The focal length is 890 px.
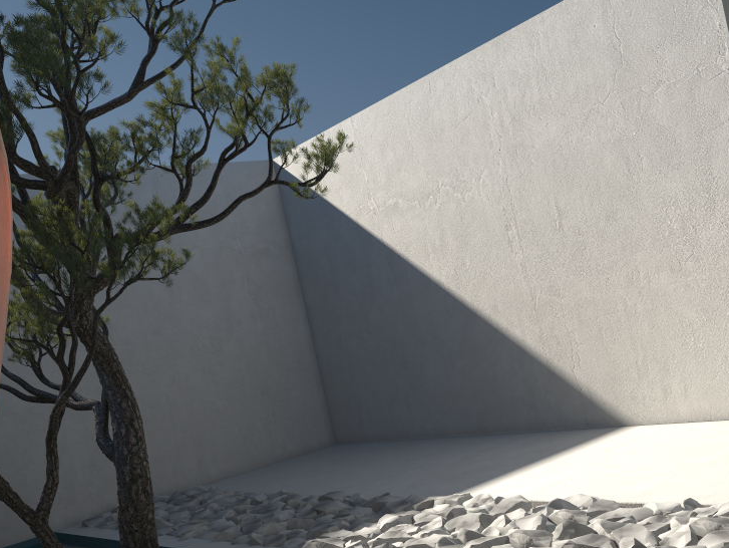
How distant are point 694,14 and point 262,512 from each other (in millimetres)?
3877

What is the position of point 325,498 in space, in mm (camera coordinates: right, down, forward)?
(-239, 1369, 5338)

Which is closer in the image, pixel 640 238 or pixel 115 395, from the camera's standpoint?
pixel 115 395

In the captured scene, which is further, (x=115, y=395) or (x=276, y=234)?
(x=276, y=234)

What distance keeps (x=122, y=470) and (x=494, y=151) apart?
140 inches

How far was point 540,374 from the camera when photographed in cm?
626

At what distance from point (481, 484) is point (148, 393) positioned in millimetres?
3463

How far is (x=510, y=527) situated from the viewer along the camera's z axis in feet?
12.0

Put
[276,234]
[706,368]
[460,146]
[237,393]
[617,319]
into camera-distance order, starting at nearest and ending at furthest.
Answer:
[706,368] < [617,319] < [460,146] < [237,393] < [276,234]

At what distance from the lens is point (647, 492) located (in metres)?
3.88

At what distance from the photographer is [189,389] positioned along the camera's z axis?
755 cm

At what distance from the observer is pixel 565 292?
236 inches

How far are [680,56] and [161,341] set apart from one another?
459 cm

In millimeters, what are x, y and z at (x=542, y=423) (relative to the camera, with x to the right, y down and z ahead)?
(1284, 1070, 6298)

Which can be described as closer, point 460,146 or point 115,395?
point 115,395

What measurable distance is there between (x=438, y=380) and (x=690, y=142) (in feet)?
9.27

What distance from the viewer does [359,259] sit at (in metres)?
7.69

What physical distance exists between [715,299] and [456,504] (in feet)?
6.63

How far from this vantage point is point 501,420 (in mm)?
6607

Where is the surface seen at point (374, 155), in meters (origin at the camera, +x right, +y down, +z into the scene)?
(0.08, -0.97, 7.36)

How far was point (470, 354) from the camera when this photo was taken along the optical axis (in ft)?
22.2

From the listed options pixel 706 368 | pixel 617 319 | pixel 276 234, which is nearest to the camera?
pixel 706 368

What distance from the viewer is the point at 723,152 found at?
503 cm
